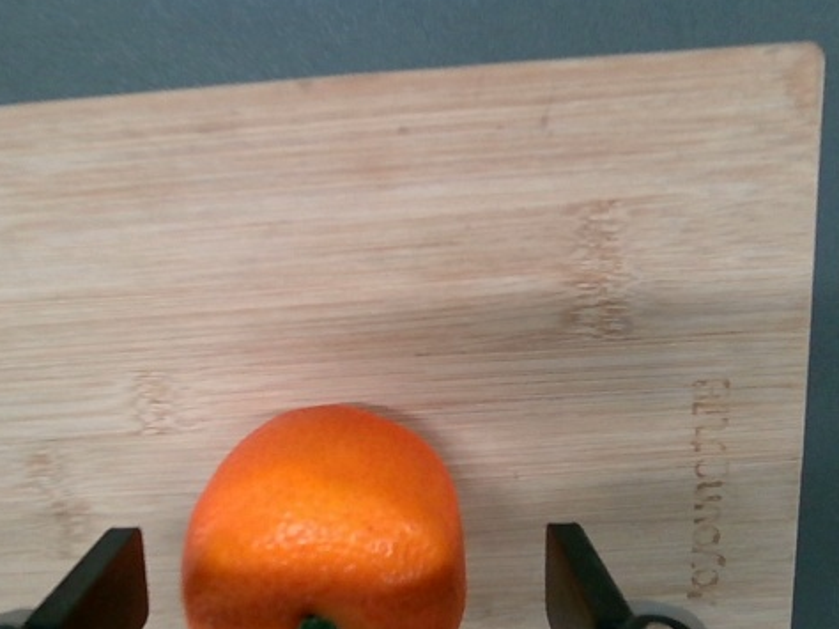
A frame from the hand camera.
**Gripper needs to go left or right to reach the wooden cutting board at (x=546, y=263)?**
Right.

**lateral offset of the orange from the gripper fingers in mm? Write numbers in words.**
Three millimetres left.

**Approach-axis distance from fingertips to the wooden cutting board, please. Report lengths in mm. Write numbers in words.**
Twenty-one millimetres.

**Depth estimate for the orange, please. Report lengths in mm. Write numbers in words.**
One hundred forty millimetres.

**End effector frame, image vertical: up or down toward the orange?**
Up.

